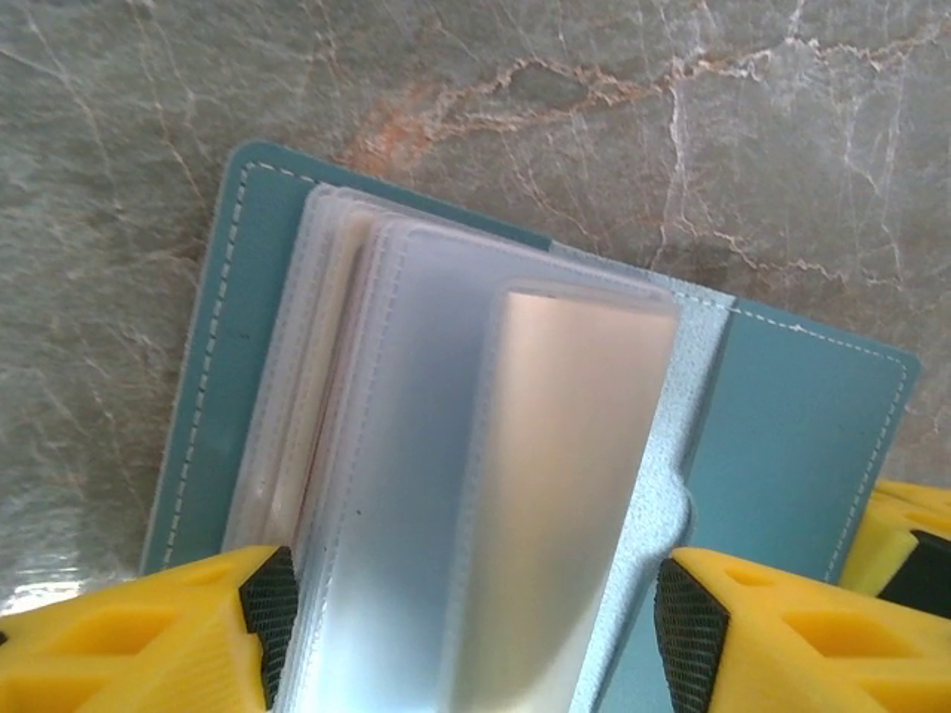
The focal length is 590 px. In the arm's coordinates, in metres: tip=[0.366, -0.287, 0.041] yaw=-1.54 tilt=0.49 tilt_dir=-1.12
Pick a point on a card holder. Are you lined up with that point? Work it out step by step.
Card holder: at (773, 447)
Going straight down, the gripper lands at: (467, 563)
Gap right in the picture ≈ 0.077 m
Gap up in the picture ≈ 0.004 m
Picture right, in the arm's axes = (cos(yaw), sin(yaw)) = (cos(-1.54), sin(-1.54)) = (0.031, -1.000)
Picture up, in the arm's axes = (-sin(yaw), cos(yaw)) = (1.000, 0.031)
Move = gap right × picture right + gap up × picture up = 0.077 × (0.031, -1.000) + 0.004 × (1.000, 0.031) = (0.006, -0.077) m
Goal = tip + move = (0.366, -0.287) + (0.006, -0.077) = (0.372, -0.364) m
Length of the move = √(0.006² + (-0.077)²) = 0.077 m
Lined up (within 0.02 m)? 0.077 ≥ 0.02, so no
